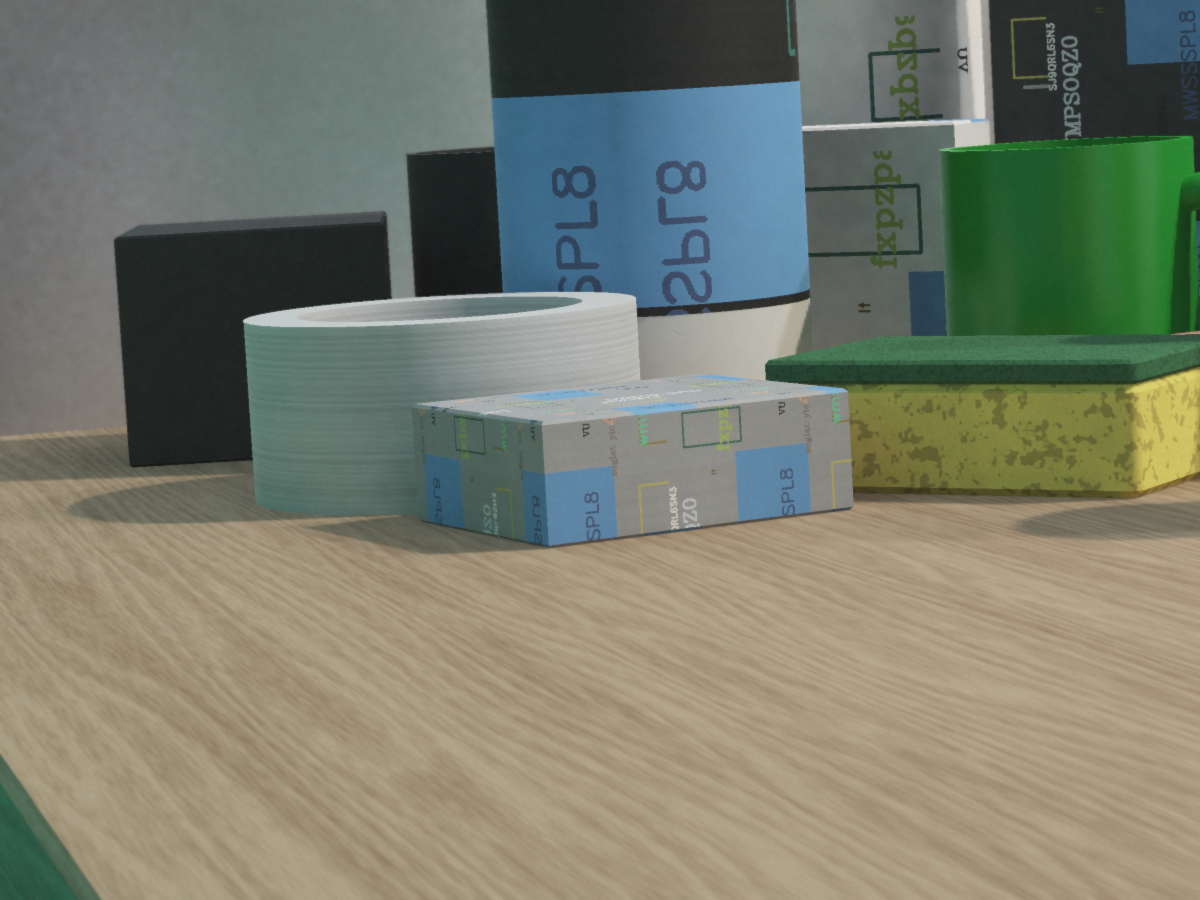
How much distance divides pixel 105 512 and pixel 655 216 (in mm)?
171

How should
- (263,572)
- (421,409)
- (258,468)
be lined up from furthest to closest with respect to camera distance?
1. (258,468)
2. (421,409)
3. (263,572)

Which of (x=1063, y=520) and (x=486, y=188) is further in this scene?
(x=486, y=188)

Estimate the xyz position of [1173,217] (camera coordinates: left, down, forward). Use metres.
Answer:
(-0.158, -0.064, 0.990)

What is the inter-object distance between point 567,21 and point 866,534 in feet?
0.73

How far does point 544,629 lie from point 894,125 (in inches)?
15.90

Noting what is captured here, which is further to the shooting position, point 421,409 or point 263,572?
point 421,409

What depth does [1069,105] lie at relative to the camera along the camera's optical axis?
1.09m

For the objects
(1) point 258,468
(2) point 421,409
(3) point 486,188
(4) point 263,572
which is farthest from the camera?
(3) point 486,188

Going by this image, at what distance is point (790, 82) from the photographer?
1.01 m

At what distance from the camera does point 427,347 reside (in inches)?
35.39

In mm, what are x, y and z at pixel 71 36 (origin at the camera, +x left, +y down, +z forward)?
(674, -527, 4574)

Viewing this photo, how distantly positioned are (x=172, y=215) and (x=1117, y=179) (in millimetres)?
3696

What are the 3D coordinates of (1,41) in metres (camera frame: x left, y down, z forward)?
(0.763, -0.520, 4.572)

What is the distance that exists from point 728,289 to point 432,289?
0.502ft

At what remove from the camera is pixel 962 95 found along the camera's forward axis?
1163 mm

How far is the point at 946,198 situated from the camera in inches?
39.62

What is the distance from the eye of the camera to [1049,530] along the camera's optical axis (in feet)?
2.66

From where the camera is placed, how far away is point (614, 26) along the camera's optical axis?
0.98 metres

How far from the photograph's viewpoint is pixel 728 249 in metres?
0.99

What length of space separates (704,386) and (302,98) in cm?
375.3

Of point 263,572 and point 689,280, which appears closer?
point 263,572

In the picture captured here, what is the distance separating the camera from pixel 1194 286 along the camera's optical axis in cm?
100.3
